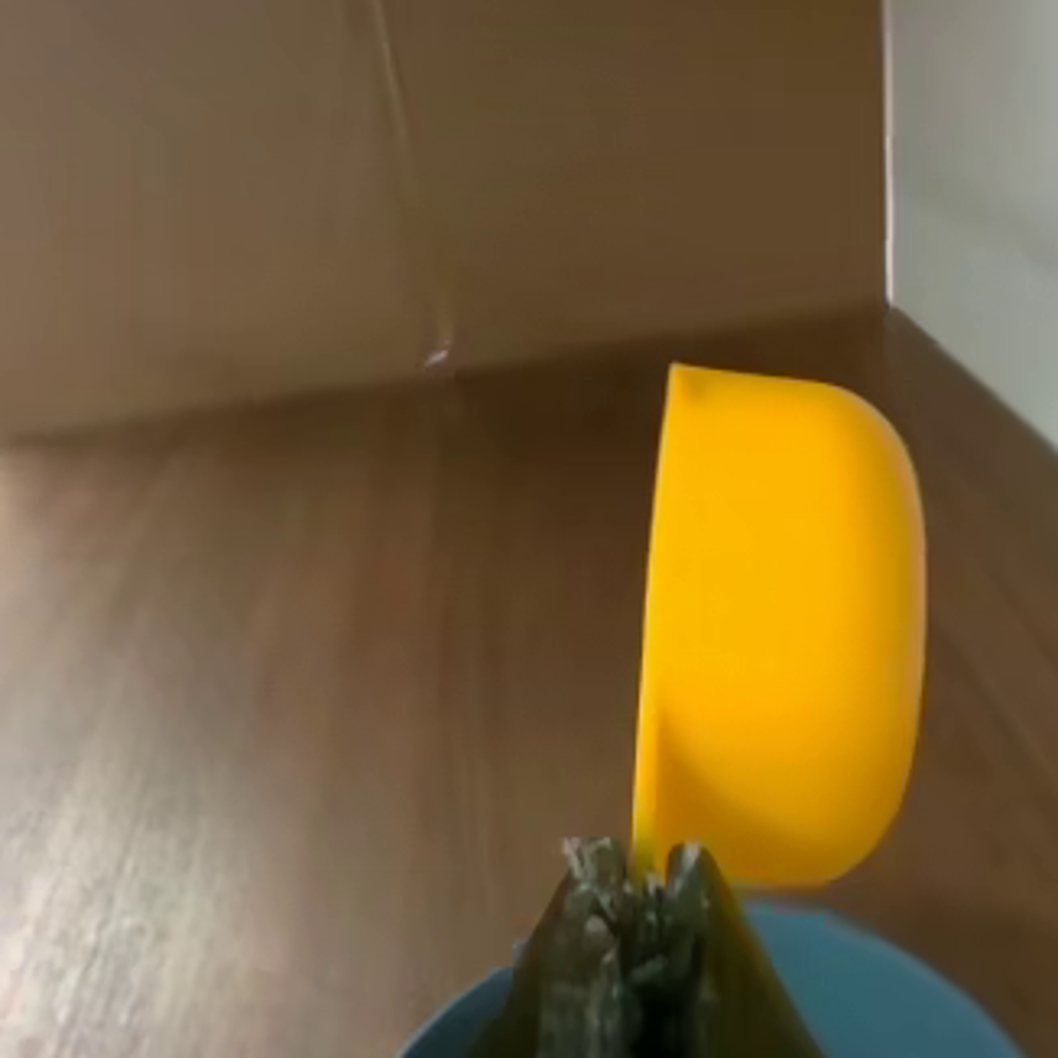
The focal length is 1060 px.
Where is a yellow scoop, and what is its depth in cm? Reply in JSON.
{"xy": [780, 663], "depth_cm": 10.7}
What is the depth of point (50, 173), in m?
0.828
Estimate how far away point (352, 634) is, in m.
0.607
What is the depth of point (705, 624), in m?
0.107
